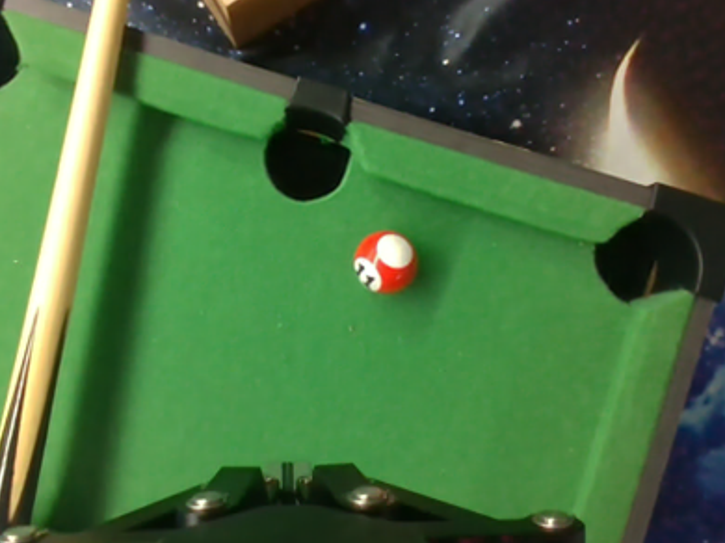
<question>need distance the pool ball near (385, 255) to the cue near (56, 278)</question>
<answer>approximately 12 centimeters</answer>
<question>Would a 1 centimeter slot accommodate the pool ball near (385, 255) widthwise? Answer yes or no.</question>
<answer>no</answer>
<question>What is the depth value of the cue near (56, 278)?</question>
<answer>approximately 31 centimeters</answer>
